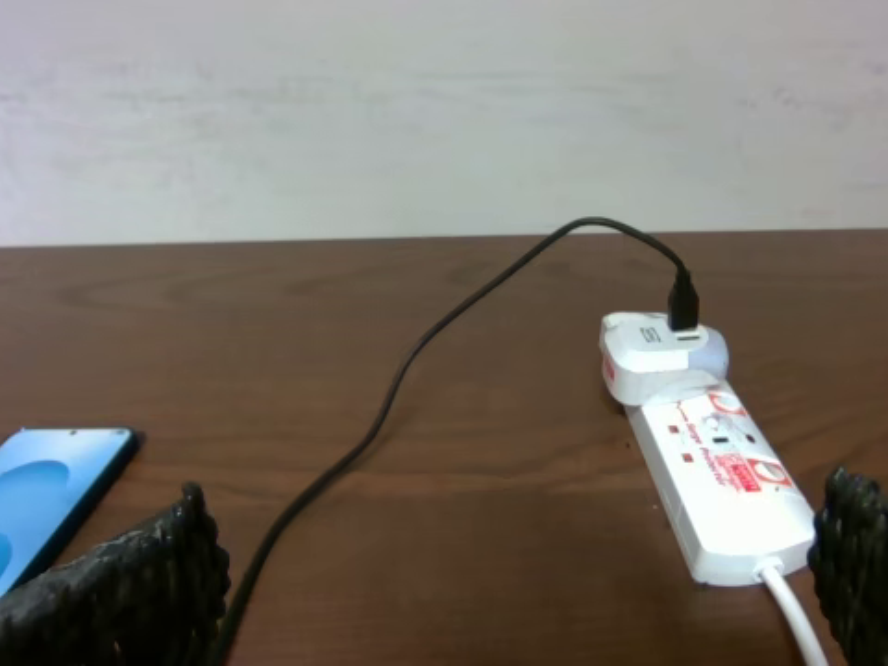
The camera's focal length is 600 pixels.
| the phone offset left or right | Left 9.7 in. |
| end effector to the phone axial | 6.0 in. |
